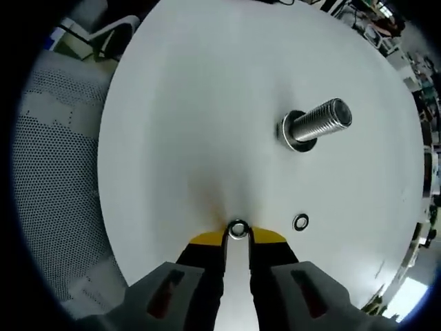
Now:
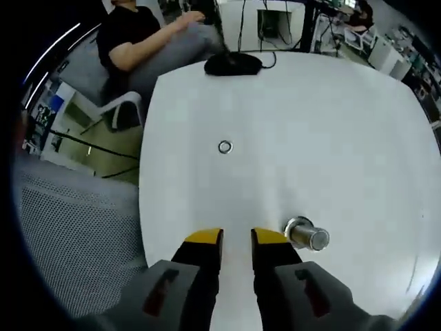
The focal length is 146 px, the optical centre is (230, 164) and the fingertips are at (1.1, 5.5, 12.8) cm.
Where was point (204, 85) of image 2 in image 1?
[216, 0]
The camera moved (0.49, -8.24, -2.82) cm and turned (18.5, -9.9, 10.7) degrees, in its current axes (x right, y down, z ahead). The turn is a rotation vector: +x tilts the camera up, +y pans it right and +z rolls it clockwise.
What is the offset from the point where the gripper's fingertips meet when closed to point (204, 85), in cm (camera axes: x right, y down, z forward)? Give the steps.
In image 1: (216, 0)
Lens distortion: too large to triangulate
Estimated depth ≈ 24.2 cm
Right of the camera ≈ -5.0 cm
Down from the camera ≈ -14.9 cm
Offset = (right, down, depth) − fingertips = (-5.0, -14.9, 24.2) − (1.1, 5.5, 12.8) = (-6.1, -20.4, 11.4) cm
Between the fingers? no
